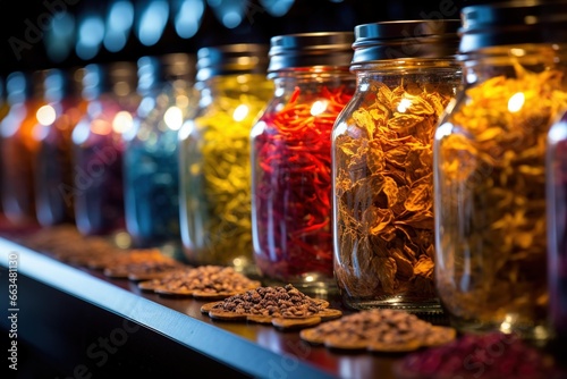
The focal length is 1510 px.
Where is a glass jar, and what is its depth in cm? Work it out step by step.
Location: (391, 162)
Endpoints: (378, 305), (405, 22)
Size in the image = sqrt((405 - 378)^2 + (305 - 22)^2) = 284 px
True size: about 17.1 cm
Distance from the camera = focal length * true size / size in the image = 1510 * 17.1 / 284 = 90.9 cm
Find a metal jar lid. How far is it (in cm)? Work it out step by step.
Location: (406, 40)
Endpoints: (353, 44), (458, 35)
Size in the image = sqrt((458 - 353)^2 + (44 - 35)^2) = 105 px
True size: about 6.3 cm
Distance from the camera = focal length * true size / size in the image = 1510 * 6.3 / 105 = 90.6 cm
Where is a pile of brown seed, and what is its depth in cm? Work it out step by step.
Location: (379, 331)
Endpoints: (301, 331), (455, 331)
Size in the image = 455 - 301 = 154 px
True size: about 8.3 cm
Distance from the camera = focal length * true size / size in the image = 1510 * 8.3 / 154 = 81.4 cm
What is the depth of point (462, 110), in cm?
83.1
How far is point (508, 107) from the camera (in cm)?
80.2
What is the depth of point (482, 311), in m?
0.811
